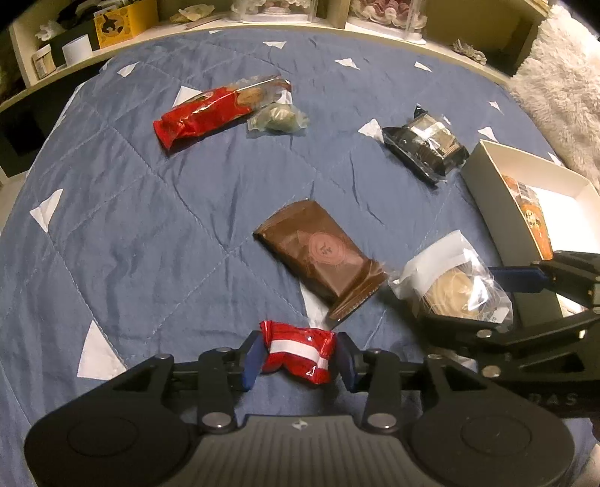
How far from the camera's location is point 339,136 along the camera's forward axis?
0.244 metres

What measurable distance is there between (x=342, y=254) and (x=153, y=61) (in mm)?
382

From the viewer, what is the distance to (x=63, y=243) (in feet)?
0.503

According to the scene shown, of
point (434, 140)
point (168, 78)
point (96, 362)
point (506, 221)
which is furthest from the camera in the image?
point (168, 78)

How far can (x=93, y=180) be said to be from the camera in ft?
0.589

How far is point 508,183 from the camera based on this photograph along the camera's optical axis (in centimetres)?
24.2

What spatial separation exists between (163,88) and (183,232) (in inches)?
8.15

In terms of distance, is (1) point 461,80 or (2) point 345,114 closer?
(2) point 345,114

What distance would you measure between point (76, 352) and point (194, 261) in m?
0.102

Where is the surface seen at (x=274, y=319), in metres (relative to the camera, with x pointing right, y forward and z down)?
(-0.015, 0.168, 0.028)

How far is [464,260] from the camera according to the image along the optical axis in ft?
0.529

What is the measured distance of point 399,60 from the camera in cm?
34.9

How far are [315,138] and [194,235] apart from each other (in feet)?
0.470

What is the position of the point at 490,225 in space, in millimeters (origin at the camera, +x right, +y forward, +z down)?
(191, 228, -49)

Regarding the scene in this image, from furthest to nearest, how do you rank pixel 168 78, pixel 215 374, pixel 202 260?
pixel 168 78 → pixel 202 260 → pixel 215 374

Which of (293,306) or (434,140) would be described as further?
(434,140)

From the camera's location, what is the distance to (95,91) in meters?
0.238

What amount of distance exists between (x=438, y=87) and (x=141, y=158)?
0.431 meters

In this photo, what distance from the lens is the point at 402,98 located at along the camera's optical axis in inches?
11.52

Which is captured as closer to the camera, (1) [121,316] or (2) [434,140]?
(1) [121,316]

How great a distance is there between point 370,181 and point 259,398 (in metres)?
0.193

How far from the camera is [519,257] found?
19.3cm

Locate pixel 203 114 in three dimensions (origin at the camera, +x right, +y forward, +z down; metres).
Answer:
(-0.080, 0.196, -0.133)
